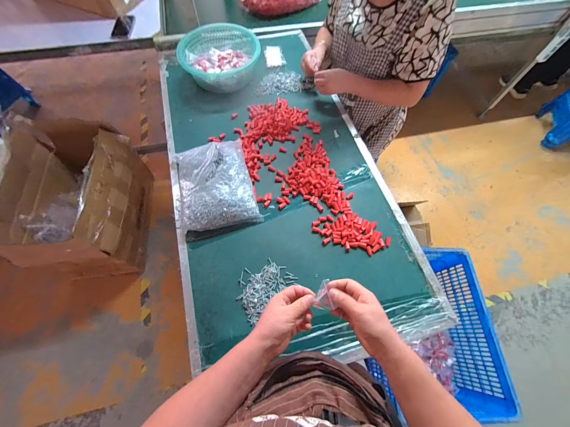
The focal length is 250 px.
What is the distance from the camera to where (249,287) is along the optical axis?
23.50 inches

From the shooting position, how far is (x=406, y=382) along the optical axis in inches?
13.32

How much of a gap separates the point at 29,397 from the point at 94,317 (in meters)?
0.382

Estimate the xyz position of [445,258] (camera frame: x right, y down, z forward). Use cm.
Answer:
(76.0, 21.2, 118.0)

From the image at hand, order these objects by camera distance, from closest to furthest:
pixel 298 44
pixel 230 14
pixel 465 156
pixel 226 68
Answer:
pixel 226 68, pixel 298 44, pixel 230 14, pixel 465 156

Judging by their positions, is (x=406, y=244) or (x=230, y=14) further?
(x=230, y=14)

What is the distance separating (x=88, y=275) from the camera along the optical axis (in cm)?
128.0

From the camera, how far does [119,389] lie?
1.128 meters

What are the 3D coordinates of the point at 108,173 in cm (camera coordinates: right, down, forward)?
(-80.4, -18.4, 113.0)

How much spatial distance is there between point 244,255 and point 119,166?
0.952 m

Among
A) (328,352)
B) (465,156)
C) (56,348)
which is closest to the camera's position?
(328,352)

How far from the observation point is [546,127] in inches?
71.40

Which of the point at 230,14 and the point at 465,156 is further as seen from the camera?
the point at 465,156

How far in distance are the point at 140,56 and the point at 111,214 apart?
5.648 ft

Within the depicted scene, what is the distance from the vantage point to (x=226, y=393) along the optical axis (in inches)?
13.73

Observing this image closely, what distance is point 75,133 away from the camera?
4.540 feet

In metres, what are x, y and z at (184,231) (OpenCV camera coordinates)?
(-0.263, 0.046, 0.651)

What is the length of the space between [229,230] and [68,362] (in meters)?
1.194

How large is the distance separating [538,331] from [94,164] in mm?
2314

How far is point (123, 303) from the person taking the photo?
4.191 ft

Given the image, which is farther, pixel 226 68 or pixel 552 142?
pixel 552 142

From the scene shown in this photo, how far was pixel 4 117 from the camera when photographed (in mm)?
1060

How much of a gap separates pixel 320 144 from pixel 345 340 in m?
0.559
